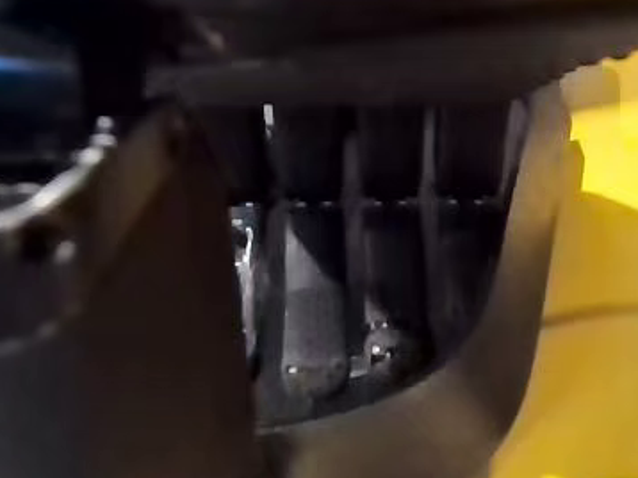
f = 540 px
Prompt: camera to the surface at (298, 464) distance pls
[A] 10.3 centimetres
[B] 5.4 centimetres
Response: A

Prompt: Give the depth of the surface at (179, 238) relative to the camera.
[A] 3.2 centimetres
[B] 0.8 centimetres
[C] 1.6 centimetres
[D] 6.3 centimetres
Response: D

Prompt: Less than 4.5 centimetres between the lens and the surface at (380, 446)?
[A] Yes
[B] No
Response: B

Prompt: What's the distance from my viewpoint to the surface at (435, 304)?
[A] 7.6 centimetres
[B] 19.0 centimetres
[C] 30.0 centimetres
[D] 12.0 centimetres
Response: D

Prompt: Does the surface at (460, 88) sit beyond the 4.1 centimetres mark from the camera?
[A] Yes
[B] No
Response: A

